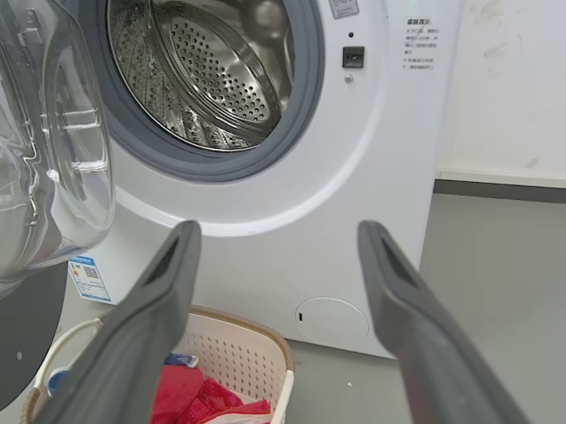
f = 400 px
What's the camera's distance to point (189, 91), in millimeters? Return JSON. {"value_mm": 895}
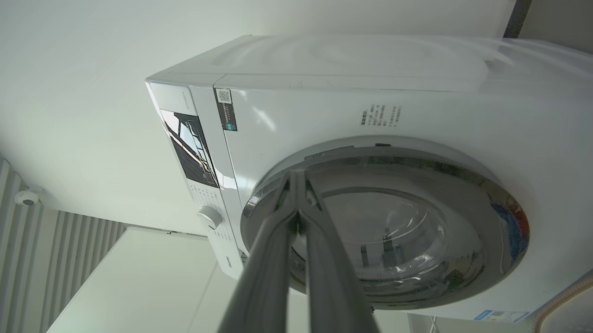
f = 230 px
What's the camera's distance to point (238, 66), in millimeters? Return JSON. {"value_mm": 375}
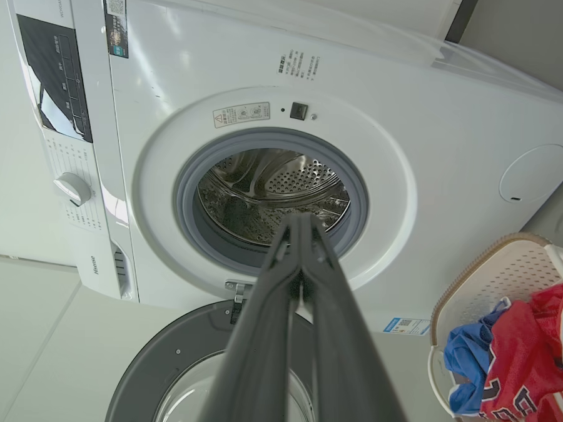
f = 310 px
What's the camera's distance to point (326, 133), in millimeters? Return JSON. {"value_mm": 451}
